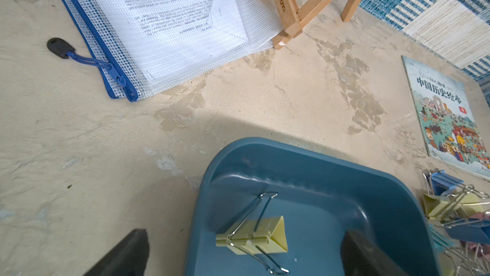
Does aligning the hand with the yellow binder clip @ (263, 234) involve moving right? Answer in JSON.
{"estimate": true}

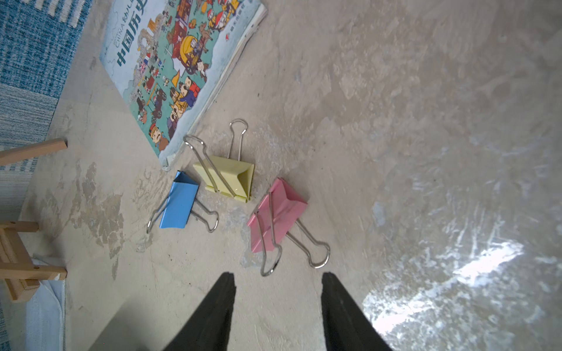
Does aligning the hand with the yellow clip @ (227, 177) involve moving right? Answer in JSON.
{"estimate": false}

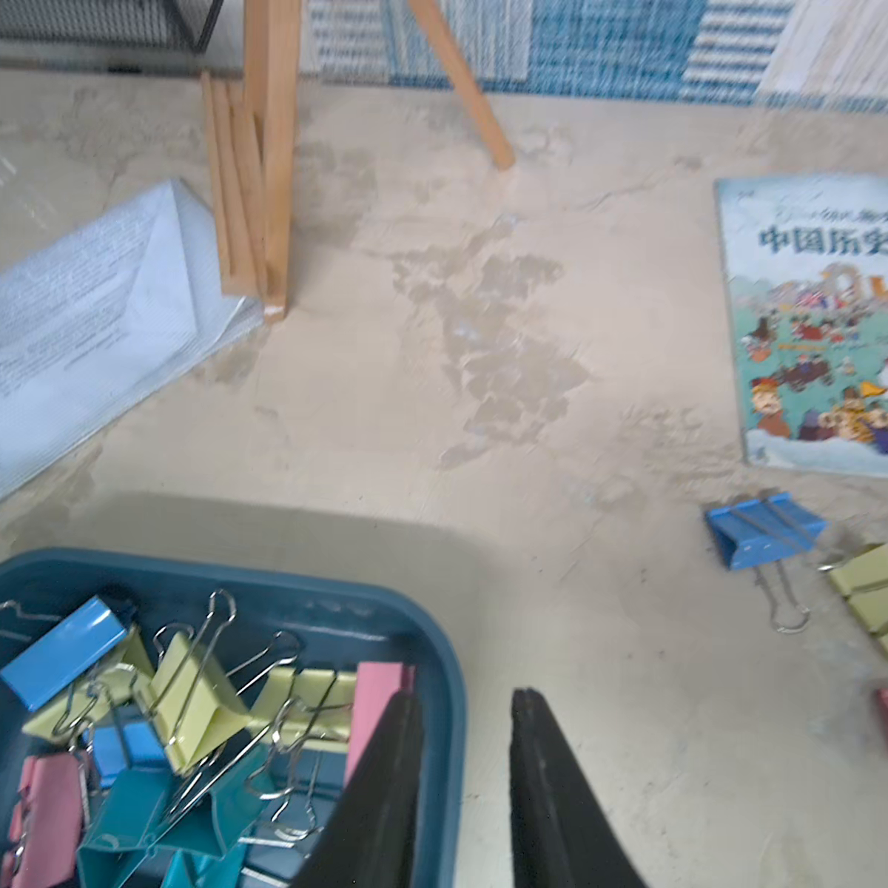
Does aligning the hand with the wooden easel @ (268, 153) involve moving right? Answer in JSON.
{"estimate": false}

